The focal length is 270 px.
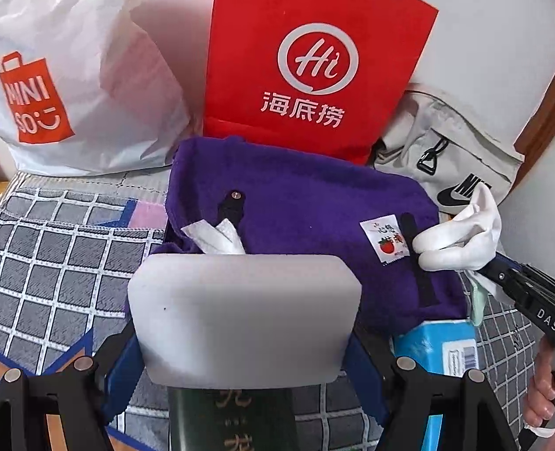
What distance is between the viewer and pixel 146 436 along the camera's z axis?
141 millimetres

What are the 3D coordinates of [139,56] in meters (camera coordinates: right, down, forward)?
(-0.118, -0.156, 0.186)

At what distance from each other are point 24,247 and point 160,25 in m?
0.328

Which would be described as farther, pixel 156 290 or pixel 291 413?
pixel 291 413

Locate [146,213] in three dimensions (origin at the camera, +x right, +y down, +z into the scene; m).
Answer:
(-0.137, -0.013, 0.261)

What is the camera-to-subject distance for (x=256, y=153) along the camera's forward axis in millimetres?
313

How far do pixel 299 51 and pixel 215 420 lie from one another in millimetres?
317

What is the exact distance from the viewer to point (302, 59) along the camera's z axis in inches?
9.54

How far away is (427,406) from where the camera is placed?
0.051 meters

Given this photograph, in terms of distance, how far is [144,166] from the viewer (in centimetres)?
27.9

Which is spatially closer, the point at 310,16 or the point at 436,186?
the point at 310,16

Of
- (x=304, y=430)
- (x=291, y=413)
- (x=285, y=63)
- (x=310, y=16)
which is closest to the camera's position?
(x=291, y=413)

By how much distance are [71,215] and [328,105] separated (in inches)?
12.35

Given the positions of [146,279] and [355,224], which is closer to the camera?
[146,279]

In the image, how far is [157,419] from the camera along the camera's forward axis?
0.153 meters

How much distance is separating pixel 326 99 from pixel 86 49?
9.69 inches

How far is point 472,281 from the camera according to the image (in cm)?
34.7

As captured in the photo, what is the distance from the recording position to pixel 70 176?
0.817 feet

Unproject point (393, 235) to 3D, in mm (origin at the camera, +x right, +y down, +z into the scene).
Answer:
(153, 12, 333)

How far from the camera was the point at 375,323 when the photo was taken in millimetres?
243

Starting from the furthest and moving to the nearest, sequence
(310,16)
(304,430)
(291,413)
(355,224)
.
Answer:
(355,224)
(310,16)
(304,430)
(291,413)

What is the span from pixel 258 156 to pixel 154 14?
252mm

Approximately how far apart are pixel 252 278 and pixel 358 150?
0.308m
